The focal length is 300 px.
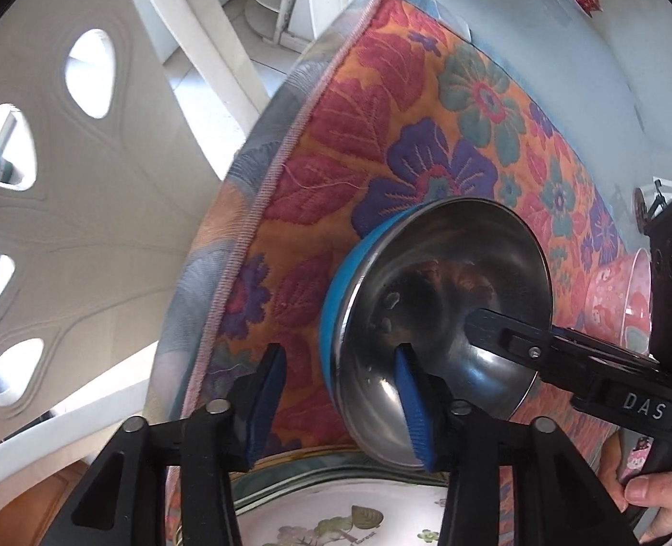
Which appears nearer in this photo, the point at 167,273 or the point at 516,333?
the point at 516,333

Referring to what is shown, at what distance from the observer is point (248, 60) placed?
197mm

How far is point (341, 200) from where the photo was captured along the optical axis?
5.67 inches

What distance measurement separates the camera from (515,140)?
187mm

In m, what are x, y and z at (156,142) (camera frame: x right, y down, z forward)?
(-0.127, -0.092, 0.165)

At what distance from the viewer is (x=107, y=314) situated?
171 millimetres

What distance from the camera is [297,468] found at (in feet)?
0.383

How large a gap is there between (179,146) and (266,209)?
126mm

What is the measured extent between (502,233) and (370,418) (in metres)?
0.093

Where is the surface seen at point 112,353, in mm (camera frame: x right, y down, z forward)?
(-182, 65, 183)

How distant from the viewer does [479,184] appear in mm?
175

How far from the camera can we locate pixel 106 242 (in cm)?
15.2

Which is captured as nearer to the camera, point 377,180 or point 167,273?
point 377,180

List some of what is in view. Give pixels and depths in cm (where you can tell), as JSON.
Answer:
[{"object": "tree-print plate", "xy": [332, 535]}, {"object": "floral cloth", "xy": [389, 113], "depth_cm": 14.6}, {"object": "steel bowl", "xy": [438, 319], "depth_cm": 13.2}]

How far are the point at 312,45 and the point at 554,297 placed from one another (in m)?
0.277

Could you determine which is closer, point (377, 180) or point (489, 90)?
point (377, 180)

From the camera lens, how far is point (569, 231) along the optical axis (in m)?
0.217

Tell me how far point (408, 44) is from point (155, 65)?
16.4 cm
